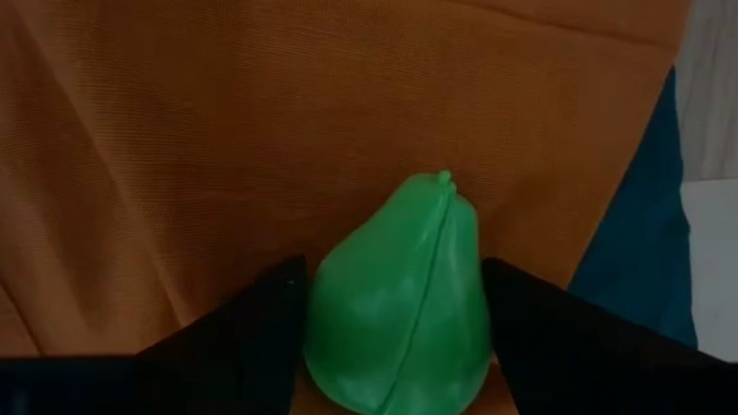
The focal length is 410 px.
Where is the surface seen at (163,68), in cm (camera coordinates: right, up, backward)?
(-4.3, 2.9, -8.5)

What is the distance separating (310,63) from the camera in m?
0.101

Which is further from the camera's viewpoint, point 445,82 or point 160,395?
point 445,82

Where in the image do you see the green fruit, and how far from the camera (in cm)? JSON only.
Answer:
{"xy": [396, 308], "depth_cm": 8.9}

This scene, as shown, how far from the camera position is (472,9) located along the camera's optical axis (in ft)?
0.347

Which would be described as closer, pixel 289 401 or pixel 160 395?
pixel 160 395

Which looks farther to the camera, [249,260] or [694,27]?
[694,27]

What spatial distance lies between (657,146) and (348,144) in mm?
98

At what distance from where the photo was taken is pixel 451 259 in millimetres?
92

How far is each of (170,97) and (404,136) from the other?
0.057 metres

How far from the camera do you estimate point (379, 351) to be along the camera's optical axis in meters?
0.089

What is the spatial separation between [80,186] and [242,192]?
4.2cm

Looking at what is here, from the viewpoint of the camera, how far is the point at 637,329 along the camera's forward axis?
67 mm

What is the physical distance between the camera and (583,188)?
12.2 cm

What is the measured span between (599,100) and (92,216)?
14.1 centimetres

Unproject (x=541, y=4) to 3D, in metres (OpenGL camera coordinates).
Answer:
(0.046, 0.054, -0.109)

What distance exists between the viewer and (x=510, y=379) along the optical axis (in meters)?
0.090

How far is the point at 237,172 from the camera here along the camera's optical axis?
0.315 feet
